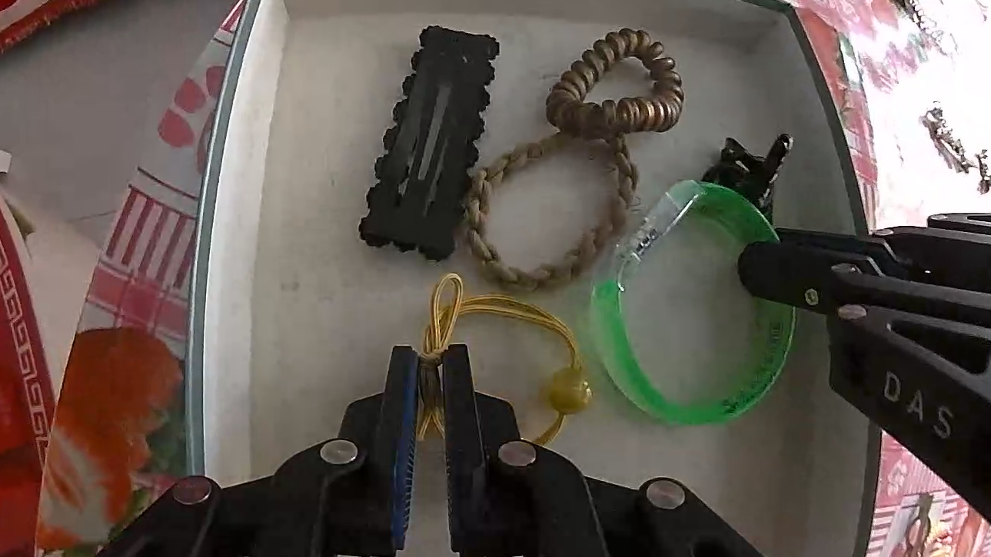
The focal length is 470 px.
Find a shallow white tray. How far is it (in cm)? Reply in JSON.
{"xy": [251, 142], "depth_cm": 13.5}
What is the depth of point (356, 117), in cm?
15.1
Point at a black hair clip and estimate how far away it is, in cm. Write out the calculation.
Pixel: (428, 150)
Opposite edges: (387, 130), (478, 153)
Apparent span = sqrt((478 - 387)^2 + (153 - 130)^2) = 94 px
Actual span ≈ 2.9 cm
Distance = focal length * actual span / apparent span = 470 * 2.9 / 94 = 14.5 cm
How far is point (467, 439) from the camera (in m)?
0.085
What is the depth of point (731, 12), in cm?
14.8
